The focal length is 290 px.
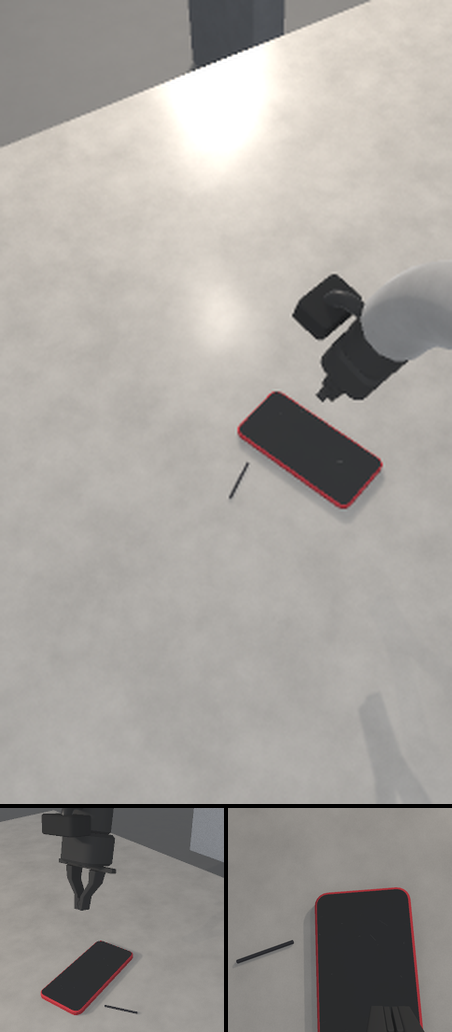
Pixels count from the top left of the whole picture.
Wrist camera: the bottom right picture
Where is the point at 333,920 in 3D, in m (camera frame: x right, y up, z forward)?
(-0.005, -0.001, 0.220)

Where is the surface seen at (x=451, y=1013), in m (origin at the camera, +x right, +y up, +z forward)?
(0.079, -0.066, 0.201)

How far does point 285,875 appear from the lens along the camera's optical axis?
0.242 m

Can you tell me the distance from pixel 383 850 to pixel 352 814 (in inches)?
1.65

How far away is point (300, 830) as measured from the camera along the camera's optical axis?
24.9 cm

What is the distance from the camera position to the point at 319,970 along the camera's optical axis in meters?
0.213

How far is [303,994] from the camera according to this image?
0.220 meters

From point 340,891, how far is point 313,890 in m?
0.024

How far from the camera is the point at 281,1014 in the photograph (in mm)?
219

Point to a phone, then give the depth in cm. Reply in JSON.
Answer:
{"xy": [363, 957], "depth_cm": 21.1}

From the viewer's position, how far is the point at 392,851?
0.233m

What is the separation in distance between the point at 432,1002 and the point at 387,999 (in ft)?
0.110

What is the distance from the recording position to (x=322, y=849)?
0.796 ft

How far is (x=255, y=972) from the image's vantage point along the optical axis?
22.9 cm
